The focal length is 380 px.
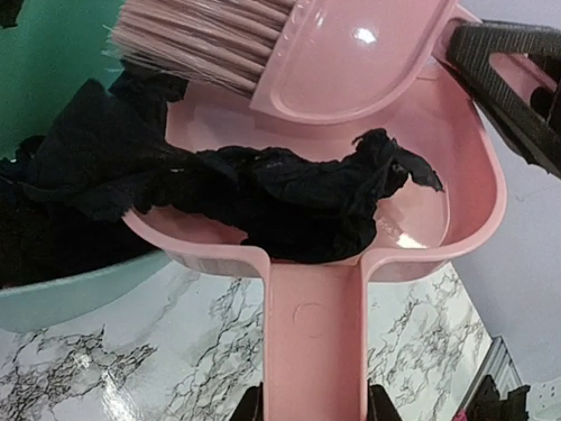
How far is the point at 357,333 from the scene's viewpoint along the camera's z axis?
0.087 meters

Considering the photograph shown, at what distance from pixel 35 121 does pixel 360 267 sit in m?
0.355

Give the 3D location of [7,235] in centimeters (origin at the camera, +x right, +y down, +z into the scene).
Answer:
(-23.0, 2.1, 26.3)

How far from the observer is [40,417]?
265 mm

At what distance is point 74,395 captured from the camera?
0.955 ft

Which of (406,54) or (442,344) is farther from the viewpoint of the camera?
(442,344)

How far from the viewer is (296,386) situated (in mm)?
86

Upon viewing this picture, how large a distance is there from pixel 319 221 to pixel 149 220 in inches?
2.35

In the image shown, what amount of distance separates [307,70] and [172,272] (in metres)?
0.320

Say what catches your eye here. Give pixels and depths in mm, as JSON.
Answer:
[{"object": "tall green plastic bin", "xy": [37, 37], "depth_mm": 229}, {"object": "pink comb-like brush", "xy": [350, 31], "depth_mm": 123}, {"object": "pink plastic dustpan", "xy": [457, 194], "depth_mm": 130}]

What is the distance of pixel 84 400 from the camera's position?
0.967ft

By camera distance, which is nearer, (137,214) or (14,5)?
(137,214)

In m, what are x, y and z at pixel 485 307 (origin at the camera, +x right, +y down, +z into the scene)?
(0.445, 0.214, 0.726)

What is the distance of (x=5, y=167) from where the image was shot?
30.5 centimetres

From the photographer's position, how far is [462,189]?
0.129m

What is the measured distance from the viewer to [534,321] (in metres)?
0.650

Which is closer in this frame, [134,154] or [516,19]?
[134,154]

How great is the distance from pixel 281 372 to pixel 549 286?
754 mm
